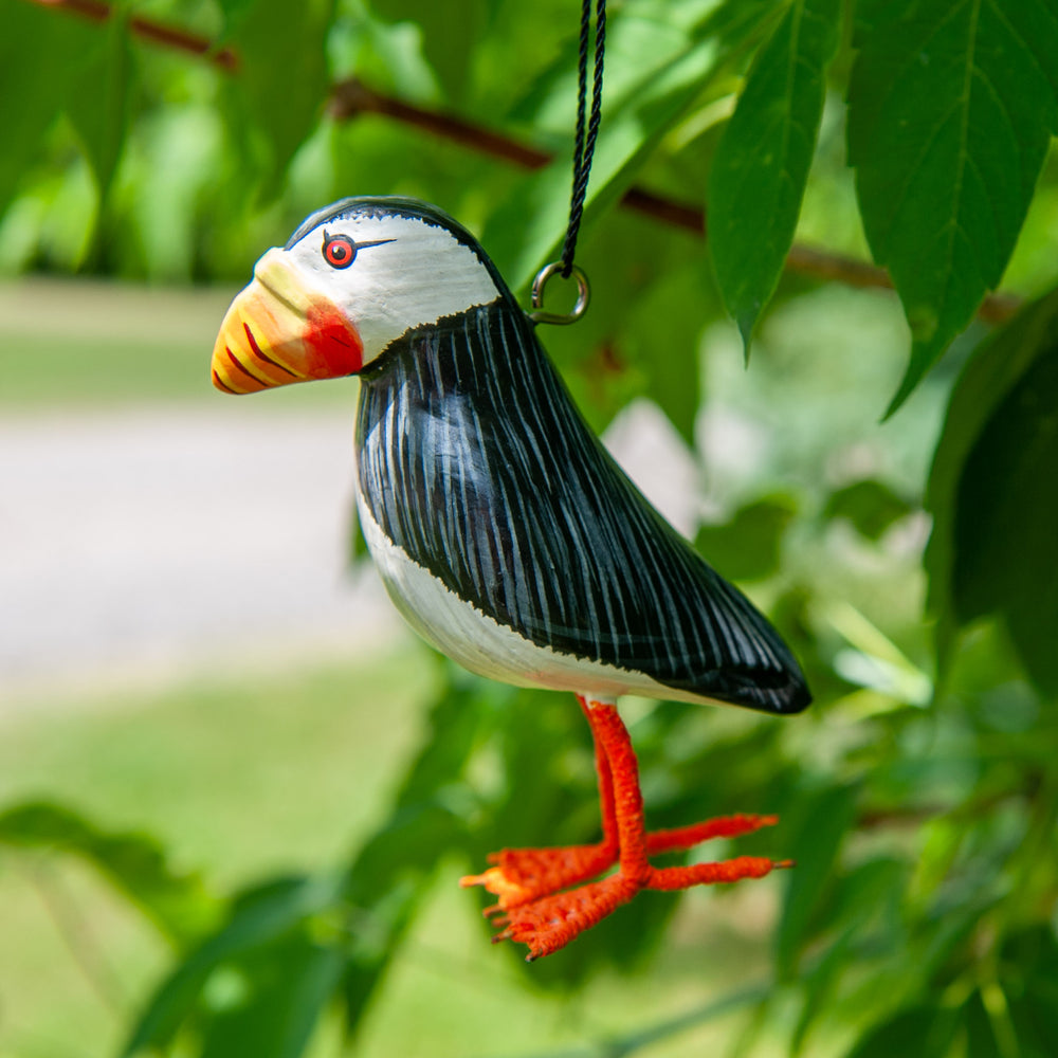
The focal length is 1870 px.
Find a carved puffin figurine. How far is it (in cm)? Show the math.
Location: (509, 525)
Edges: (324, 213), (715, 879)
Apparent span = √((715 - 324)² + (879 - 213)²) = 772 px
Actual span ≈ 10.4 cm
Depth = focal length · actual span / apparent span = 1870 · 10.4 / 772 = 25.2 cm
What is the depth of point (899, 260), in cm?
24.6
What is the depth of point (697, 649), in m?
0.25
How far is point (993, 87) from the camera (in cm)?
25.0
